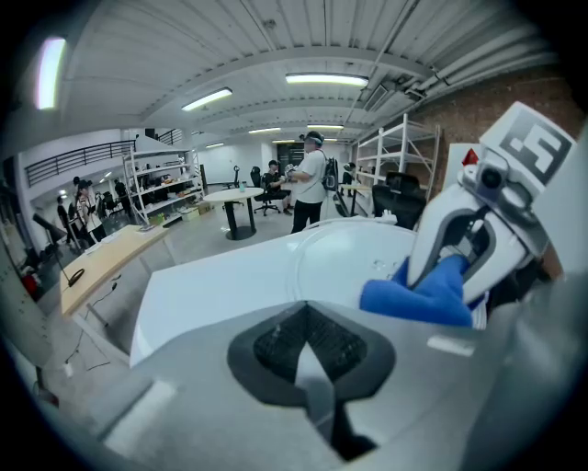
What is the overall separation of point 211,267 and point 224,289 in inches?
1.87

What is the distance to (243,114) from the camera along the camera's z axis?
115.79 inches

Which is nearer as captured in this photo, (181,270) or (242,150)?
(181,270)

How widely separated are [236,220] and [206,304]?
3.189 m

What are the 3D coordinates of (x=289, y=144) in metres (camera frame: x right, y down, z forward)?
(-0.365, -3.309, 4.633)

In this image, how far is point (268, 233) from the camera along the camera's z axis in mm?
2429

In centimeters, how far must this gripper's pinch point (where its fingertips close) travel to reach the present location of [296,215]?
167.7

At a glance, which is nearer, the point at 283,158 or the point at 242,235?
the point at 242,235

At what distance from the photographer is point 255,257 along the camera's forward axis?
0.193m

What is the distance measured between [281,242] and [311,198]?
4.642 feet

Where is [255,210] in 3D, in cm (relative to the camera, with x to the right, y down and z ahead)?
(-115.8, -60.9, 352.2)

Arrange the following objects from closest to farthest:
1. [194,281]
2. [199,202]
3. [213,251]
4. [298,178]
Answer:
[194,281]
[298,178]
[213,251]
[199,202]

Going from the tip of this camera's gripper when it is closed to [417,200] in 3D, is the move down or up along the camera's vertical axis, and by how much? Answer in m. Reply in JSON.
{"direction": "up", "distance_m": 0.320}

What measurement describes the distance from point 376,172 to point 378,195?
1.756 m

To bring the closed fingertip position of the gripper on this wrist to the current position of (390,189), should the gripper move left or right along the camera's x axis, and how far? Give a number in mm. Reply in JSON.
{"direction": "right", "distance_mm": 762}

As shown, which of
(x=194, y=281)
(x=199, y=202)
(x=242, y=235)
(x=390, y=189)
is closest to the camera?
(x=194, y=281)

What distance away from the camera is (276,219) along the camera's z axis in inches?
117.85

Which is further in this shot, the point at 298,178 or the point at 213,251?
the point at 213,251

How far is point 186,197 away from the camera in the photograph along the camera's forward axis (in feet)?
11.241

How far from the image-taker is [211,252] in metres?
1.900

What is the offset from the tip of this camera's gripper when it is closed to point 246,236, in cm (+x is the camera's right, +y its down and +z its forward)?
(-91.4, 1.1, 215.5)

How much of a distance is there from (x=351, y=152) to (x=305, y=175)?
4.310 metres

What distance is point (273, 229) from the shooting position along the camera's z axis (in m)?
2.572

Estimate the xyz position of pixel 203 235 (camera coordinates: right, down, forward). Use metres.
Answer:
(-1.857, 0.055, 2.345)

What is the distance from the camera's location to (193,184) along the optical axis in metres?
3.433

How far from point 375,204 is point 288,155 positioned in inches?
181.46

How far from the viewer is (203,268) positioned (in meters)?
0.165
